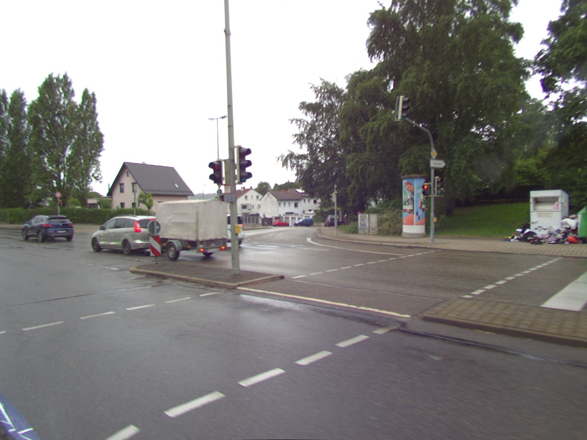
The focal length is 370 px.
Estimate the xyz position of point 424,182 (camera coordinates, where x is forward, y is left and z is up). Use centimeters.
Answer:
(2034, -722, 204)

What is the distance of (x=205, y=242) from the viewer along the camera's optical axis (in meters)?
12.1

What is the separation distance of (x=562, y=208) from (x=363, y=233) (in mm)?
11406

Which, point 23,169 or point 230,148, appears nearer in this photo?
point 230,148

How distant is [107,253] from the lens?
51.7ft

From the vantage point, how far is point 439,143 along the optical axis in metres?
23.7

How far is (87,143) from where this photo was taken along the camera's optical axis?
135ft

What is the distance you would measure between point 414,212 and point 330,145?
1877 cm

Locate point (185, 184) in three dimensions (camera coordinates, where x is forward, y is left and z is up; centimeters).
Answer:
(6051, 1804, 570)

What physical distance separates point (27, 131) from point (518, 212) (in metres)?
54.2

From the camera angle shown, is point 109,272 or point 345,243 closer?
point 109,272

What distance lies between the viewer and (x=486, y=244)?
55.6 ft

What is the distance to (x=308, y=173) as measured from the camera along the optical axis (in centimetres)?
3806

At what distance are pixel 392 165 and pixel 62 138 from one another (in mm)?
37735

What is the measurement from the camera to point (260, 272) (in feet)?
33.8

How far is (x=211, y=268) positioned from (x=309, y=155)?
31.0 meters

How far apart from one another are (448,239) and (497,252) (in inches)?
190

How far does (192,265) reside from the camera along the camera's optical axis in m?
12.0

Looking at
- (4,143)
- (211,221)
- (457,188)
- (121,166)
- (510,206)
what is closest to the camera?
(211,221)

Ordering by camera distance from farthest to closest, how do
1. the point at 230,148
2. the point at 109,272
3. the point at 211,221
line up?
the point at 211,221 > the point at 109,272 > the point at 230,148

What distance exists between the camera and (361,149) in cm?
2870

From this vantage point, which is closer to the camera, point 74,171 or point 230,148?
point 230,148

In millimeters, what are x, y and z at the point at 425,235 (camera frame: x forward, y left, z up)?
(20377, -7246, -822)
